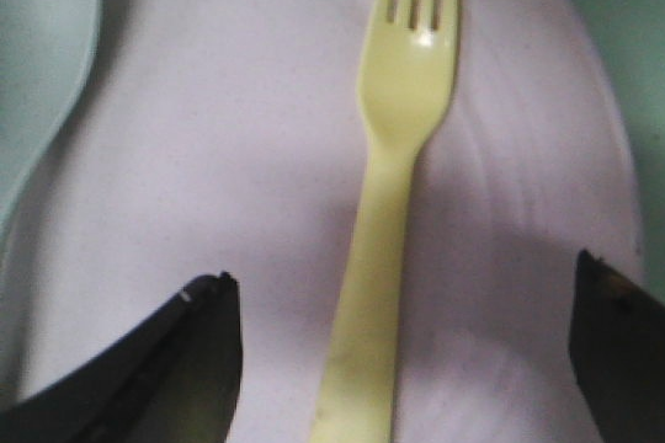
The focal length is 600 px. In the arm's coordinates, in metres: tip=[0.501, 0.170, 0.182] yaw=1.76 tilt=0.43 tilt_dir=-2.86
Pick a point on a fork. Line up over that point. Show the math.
Fork: pixel (392, 202)
Going straight down, the gripper lands at: (412, 276)
Gap right in the picture: about -0.004 m
Gap up in the picture: about 0.021 m
Picture right, in the arm's axes = (cos(yaw), sin(yaw)) = (cos(1.76), sin(1.76)) = (-0.188, 0.982)
Picture up, in the arm's axes = (-sin(yaw), cos(yaw)) = (-0.982, -0.188)
Move = gap right * picture right + gap up * picture up = -0.004 * (-0.188, 0.982) + 0.021 * (-0.982, -0.188) = (-0.020, -0.008) m
Target = tip + move = (0.501, 0.170) + (-0.020, -0.008) = (0.481, 0.162) m
Length of the move = sqrt((-0.020)^2 + (-0.008)^2) = 0.022 m
Already lined up (within 0.02 m)? 0.022 >= 0.02, so no
